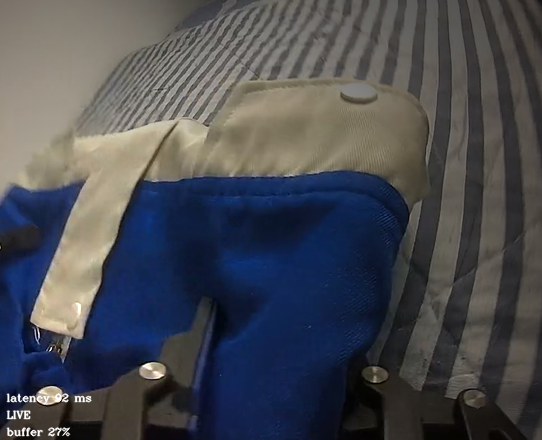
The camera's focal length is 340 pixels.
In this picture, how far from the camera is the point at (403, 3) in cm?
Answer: 28.7
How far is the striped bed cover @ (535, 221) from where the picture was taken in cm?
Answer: 12.8
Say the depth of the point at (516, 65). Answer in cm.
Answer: 18.3
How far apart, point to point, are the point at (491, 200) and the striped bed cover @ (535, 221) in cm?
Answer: 2.6
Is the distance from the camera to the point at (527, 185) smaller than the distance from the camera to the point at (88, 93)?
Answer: Yes
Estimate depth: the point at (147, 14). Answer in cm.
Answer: 59.7
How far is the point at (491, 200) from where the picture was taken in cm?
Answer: 14.6
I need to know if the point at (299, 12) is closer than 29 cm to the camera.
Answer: No
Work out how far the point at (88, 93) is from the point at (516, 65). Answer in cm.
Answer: 61.4
